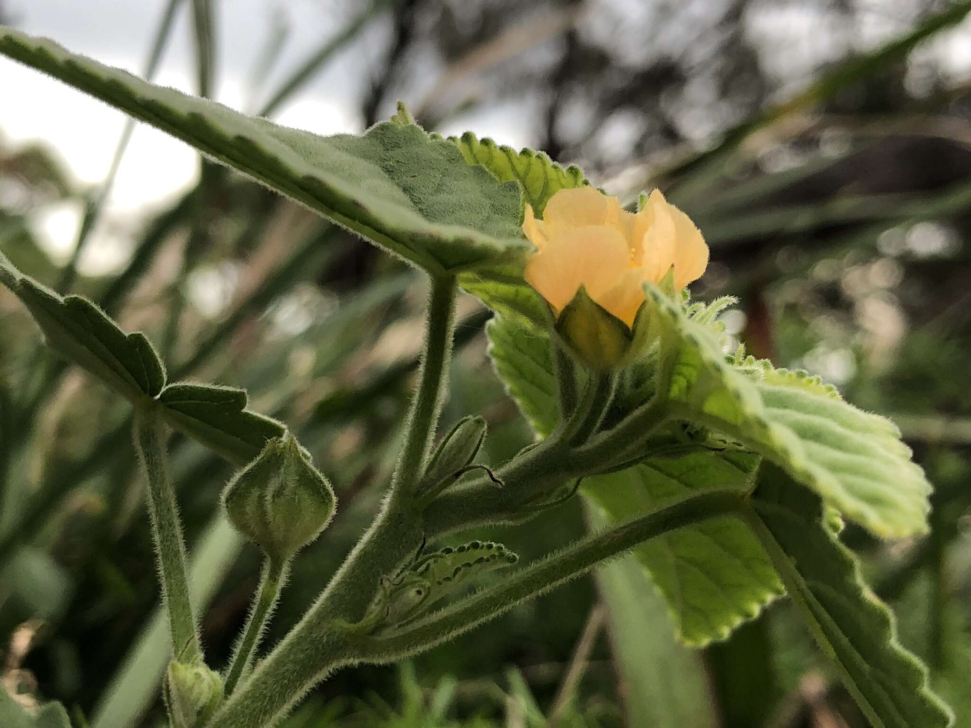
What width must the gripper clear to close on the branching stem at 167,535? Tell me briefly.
The span of the branching stem at 167,535 from edge to edge is 0.2 centimeters.

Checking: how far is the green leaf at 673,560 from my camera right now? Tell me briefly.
The green leaf at 673,560 has a depth from the camera of 9.4 centimeters.

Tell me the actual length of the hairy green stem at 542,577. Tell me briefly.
The physical length of the hairy green stem at 542,577 comes to roughly 2.6 centimeters.

